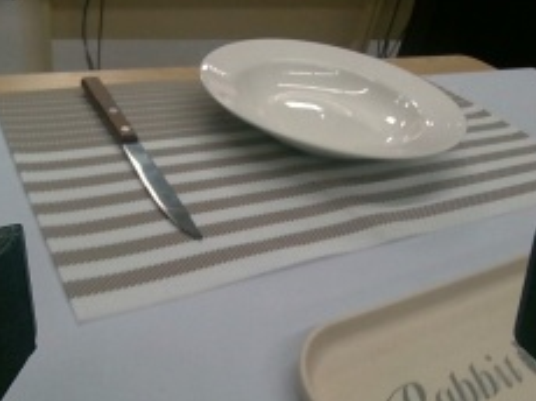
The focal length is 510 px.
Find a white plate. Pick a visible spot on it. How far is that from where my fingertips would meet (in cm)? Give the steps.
Where the fingertips would meet: pixel (264, 269), depth ≈ 11.4 cm
White plate: pixel (325, 96), depth ≈ 45.5 cm
Ahead = object depth - fingertip depth = 45.5 - 11.4 = 34.1 cm
Right of the fingertips ≈ 8.3 cm
Down from the fingertips ≈ -13.3 cm
Distance = √(ahead² + right² + down²) = √(34.1² + 8.3² + (-13.3)²) = 37.5 cm
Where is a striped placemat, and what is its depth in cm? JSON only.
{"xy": [287, 206], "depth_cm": 32.6}
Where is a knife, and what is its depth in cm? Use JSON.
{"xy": [161, 192], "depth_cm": 31.4}
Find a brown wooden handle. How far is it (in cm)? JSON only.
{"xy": [120, 127], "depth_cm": 35.6}
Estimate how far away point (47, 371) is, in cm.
20.7
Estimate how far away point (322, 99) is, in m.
0.453
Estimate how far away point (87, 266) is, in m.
0.256
